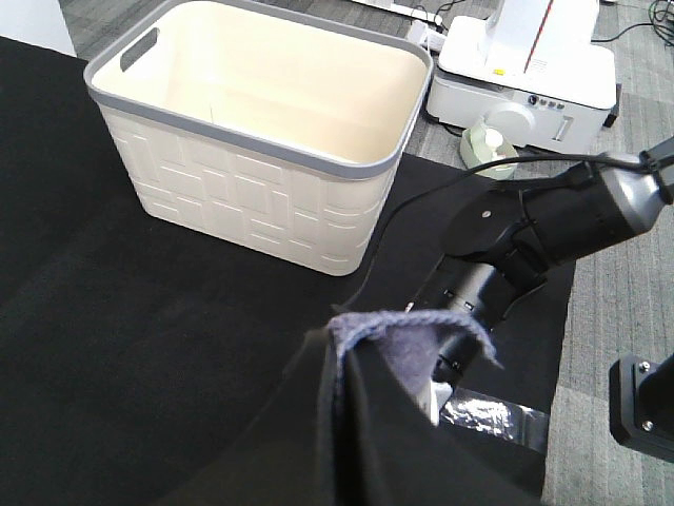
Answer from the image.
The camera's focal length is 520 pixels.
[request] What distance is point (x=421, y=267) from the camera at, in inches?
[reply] approx. 27 in
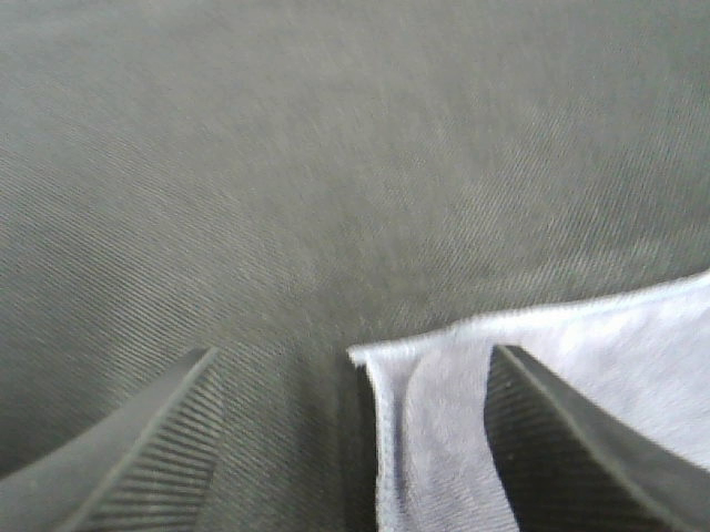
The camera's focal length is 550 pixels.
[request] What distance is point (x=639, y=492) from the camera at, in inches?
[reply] approx. 3 in
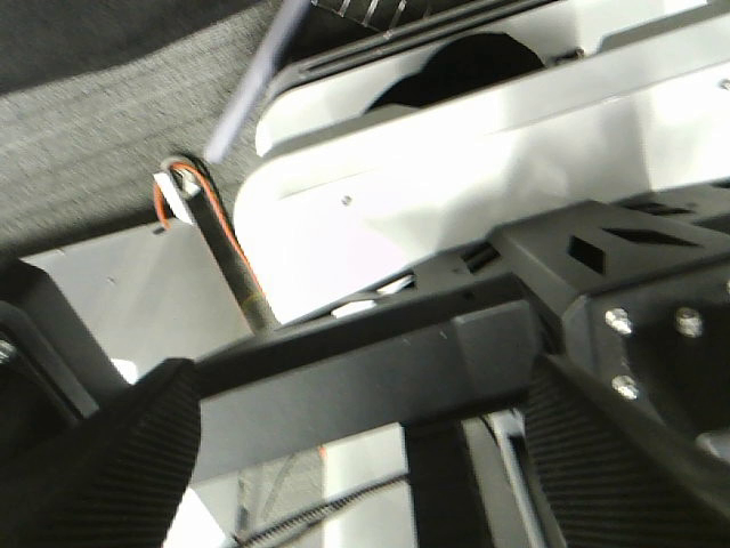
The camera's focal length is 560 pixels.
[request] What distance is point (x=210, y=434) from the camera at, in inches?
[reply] approx. 13 in
